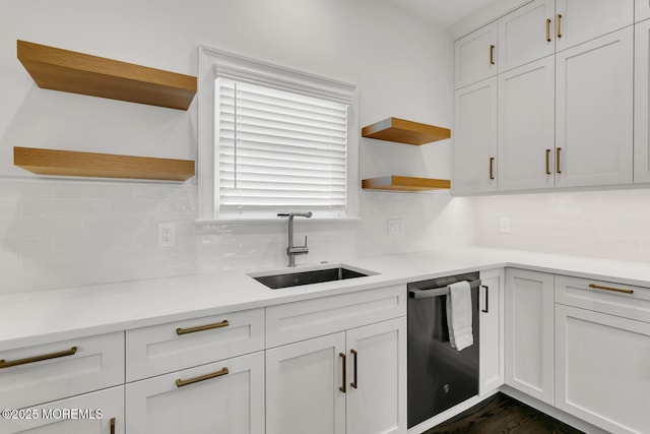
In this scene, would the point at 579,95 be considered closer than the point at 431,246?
Yes

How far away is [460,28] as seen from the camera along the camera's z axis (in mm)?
2695

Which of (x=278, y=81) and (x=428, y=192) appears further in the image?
(x=428, y=192)

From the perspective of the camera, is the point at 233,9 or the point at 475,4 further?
the point at 475,4

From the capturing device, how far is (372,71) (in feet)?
7.70

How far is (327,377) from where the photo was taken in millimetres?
1427

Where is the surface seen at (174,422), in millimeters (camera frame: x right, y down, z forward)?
(-525, 714, 1117)

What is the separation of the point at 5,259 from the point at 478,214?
10.6 feet

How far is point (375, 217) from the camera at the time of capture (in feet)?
7.76

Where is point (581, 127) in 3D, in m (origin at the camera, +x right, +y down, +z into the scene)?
(1.62, -0.56, 2.03)

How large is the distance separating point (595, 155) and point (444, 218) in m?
1.10

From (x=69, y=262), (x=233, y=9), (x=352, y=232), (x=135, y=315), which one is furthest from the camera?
(x=352, y=232)

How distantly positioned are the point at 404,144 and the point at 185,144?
1.60 m

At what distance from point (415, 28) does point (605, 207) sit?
1920 mm

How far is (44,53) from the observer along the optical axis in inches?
45.8

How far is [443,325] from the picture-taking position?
1.82 metres

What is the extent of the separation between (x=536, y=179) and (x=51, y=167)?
8.88ft

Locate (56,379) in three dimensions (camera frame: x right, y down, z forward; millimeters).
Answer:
(-793, 480, 948)

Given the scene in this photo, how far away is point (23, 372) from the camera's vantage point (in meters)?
0.92

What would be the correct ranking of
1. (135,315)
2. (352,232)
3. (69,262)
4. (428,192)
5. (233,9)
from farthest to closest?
(428,192), (352,232), (233,9), (69,262), (135,315)

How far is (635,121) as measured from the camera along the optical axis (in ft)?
5.97

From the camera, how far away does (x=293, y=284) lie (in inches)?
75.4

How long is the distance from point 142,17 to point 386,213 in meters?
1.87
